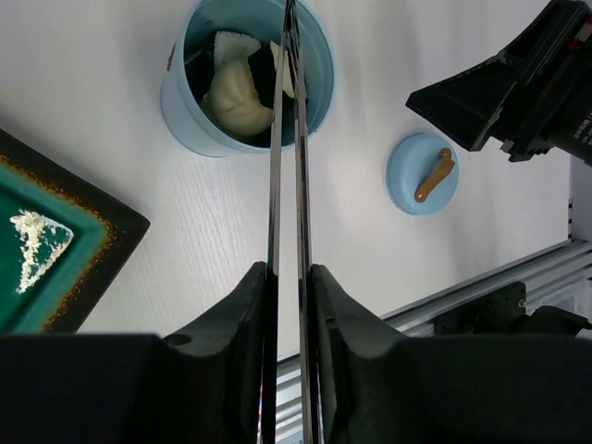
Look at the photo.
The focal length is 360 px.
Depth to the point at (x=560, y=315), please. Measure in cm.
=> 47.0
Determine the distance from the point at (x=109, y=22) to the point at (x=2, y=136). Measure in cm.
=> 13.3
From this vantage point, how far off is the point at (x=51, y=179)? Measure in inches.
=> 11.8
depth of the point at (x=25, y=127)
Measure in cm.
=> 30.4
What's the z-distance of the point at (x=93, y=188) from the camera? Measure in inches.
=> 12.2
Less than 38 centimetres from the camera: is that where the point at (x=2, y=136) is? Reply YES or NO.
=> YES
